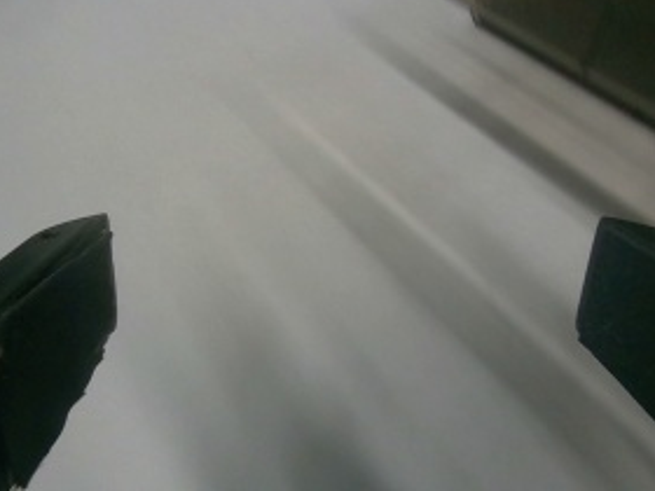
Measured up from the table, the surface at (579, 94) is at 0 mm.
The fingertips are 55 mm off the table.
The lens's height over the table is 153 mm.
